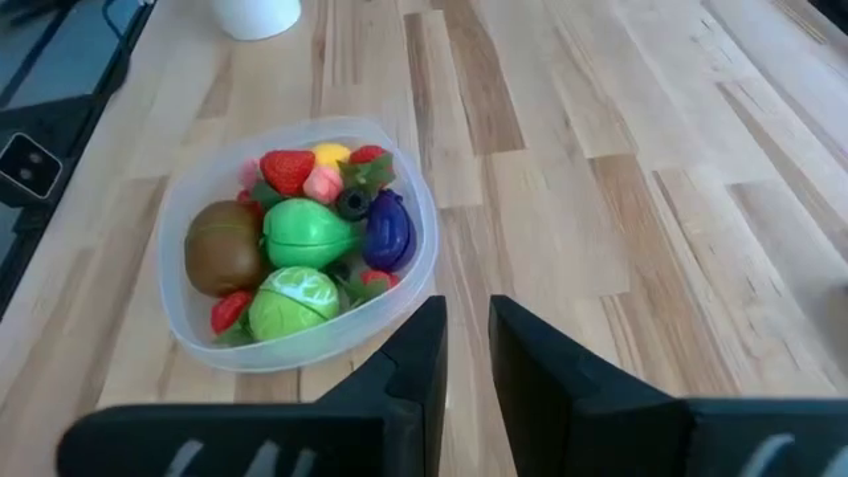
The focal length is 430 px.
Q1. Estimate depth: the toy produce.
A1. around 27.1 centimetres

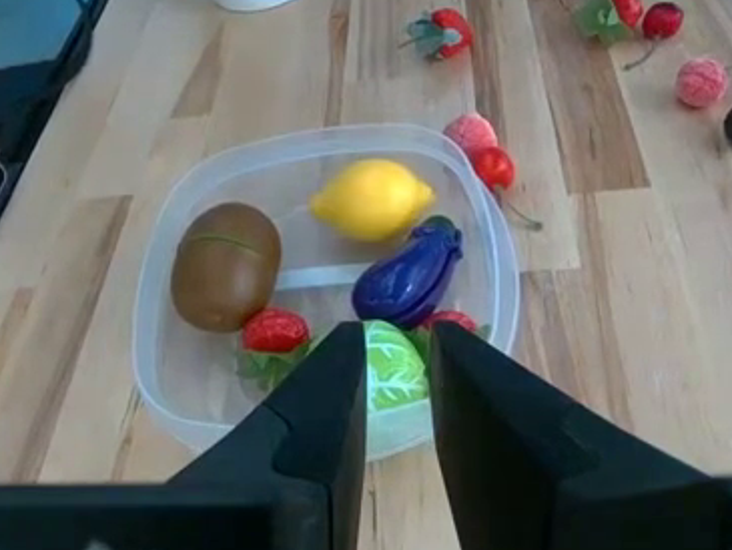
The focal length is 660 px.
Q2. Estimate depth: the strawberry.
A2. around 42.9 centimetres

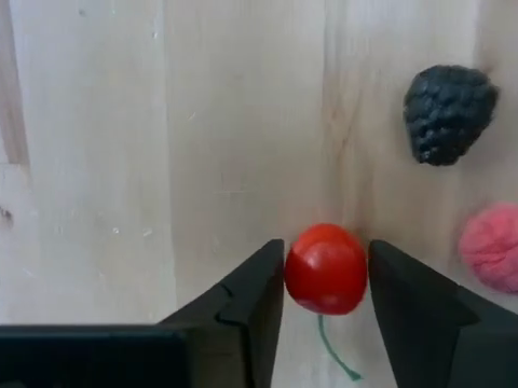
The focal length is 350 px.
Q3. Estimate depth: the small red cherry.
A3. around 9.5 centimetres

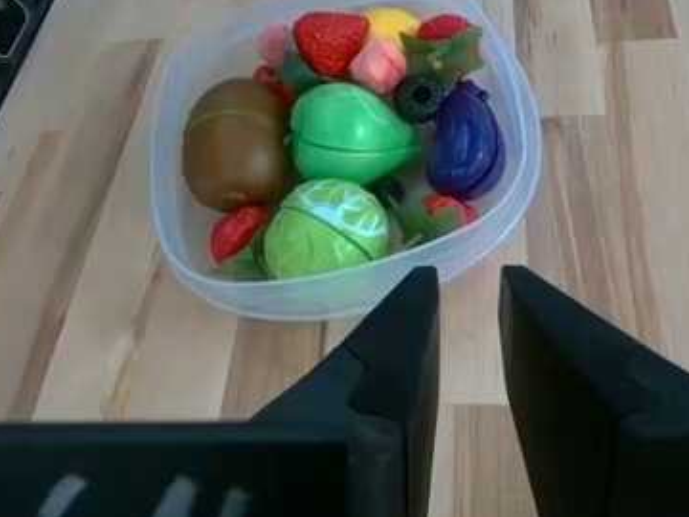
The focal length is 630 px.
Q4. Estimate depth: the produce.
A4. around 27.5 centimetres

